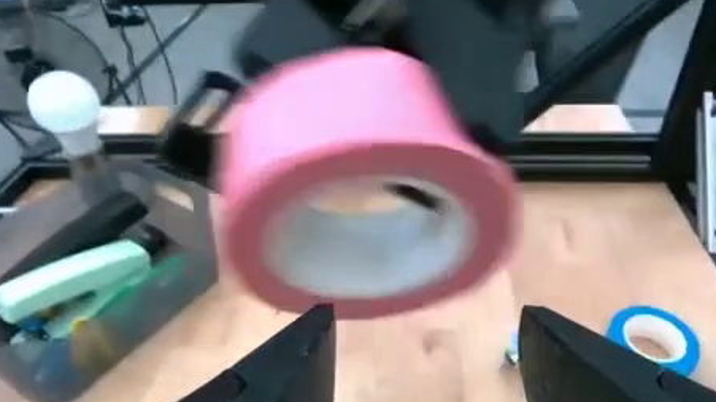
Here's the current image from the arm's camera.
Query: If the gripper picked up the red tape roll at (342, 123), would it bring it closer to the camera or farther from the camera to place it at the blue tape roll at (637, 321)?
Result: farther
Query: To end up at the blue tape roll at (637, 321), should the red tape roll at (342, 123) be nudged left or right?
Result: right
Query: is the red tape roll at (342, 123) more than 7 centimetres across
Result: no
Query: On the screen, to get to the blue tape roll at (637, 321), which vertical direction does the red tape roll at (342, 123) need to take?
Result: down
